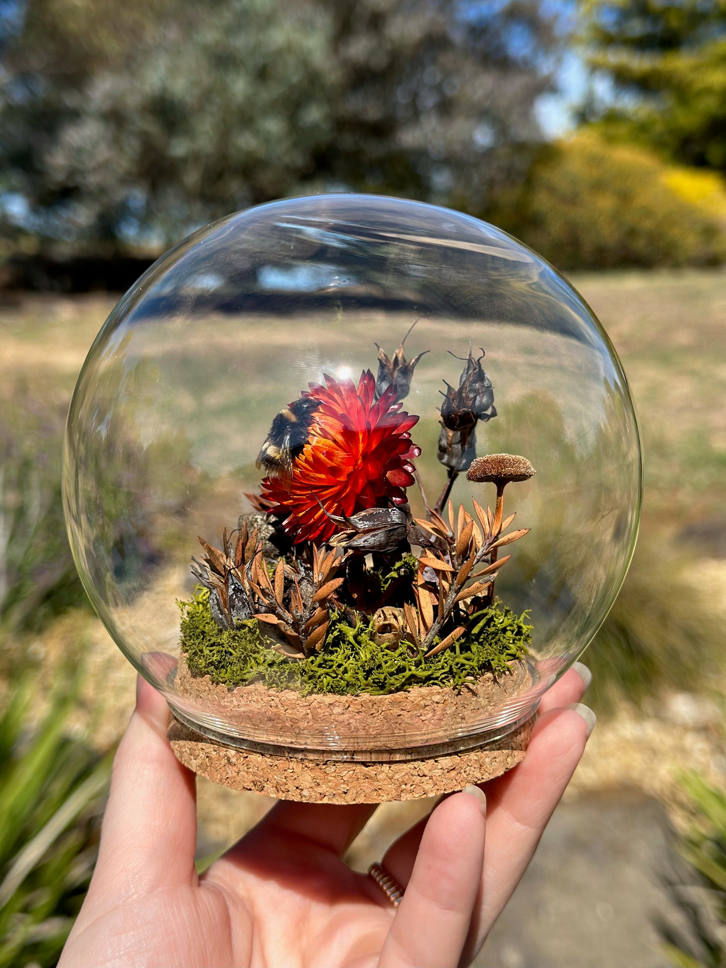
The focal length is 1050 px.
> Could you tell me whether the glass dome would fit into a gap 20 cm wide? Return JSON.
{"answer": true}
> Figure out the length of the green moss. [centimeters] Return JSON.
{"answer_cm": 7.2}
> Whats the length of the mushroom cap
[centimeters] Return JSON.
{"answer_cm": 1.4}
